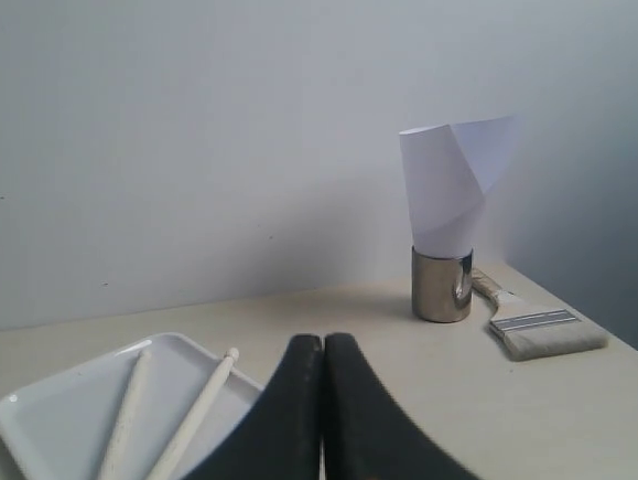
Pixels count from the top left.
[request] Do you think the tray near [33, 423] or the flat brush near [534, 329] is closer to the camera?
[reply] tray
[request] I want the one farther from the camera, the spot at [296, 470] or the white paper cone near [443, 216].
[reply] white paper cone near [443, 216]
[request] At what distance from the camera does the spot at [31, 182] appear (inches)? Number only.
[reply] 24.0
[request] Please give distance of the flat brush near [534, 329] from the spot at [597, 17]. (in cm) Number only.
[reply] 39.1
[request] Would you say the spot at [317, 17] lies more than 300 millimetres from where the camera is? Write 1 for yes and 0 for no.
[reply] 1
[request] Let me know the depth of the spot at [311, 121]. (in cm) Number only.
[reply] 64.3
